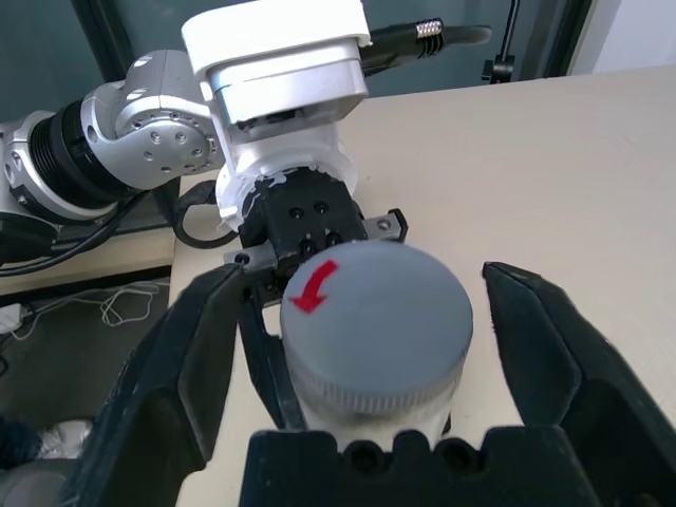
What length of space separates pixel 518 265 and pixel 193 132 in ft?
1.059

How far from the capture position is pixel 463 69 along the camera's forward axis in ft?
5.163

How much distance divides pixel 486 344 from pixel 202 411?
30.8cm

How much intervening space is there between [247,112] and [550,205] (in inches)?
17.32

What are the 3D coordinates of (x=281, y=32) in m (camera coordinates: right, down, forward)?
(-0.016, -0.073, 0.137)

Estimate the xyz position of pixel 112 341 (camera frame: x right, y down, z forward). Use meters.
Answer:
(-0.711, 0.291, 1.347)

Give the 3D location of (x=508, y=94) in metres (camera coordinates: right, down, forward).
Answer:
(0.313, -0.278, 0.724)

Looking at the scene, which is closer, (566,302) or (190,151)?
(566,302)

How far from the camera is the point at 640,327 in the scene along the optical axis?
0.350 m

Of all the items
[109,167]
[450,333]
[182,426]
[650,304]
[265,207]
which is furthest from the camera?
[650,304]

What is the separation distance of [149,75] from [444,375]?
0.805 feet

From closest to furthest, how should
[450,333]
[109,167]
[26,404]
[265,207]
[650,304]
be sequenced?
[450,333] < [265,207] < [109,167] < [650,304] < [26,404]

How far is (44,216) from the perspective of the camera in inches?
11.86

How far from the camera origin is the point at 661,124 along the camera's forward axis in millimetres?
618

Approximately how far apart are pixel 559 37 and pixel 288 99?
1.769 m

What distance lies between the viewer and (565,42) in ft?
4.978

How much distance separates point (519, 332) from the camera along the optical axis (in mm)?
102

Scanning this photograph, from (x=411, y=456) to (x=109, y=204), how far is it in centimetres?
31.5

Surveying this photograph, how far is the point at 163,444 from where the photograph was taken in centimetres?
7.7

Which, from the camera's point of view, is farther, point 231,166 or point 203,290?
point 231,166

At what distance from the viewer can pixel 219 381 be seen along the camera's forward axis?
97 millimetres

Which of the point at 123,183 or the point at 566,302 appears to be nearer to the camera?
the point at 566,302

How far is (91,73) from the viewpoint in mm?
1234
